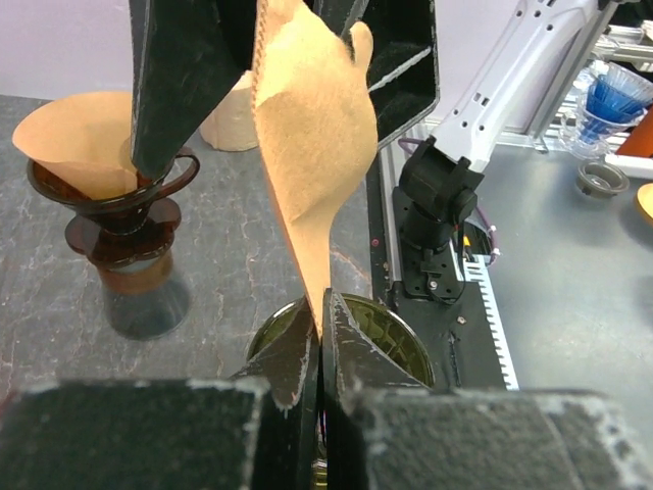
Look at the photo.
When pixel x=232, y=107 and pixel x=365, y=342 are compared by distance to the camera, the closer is pixel x=365, y=342.
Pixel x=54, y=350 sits 450 millimeters from the camera.
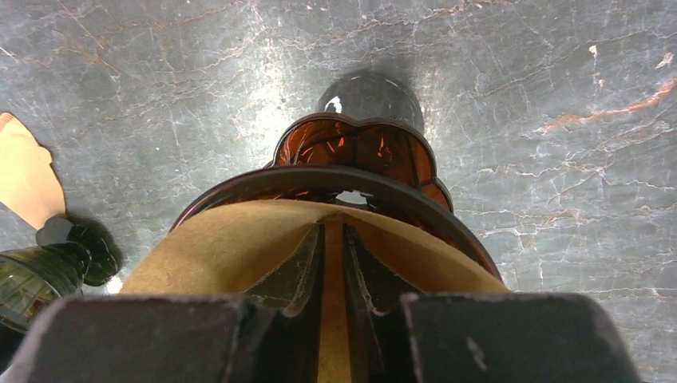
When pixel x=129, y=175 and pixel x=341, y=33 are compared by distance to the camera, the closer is pixel x=341, y=33.
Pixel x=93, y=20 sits 278 millimeters from the camera.
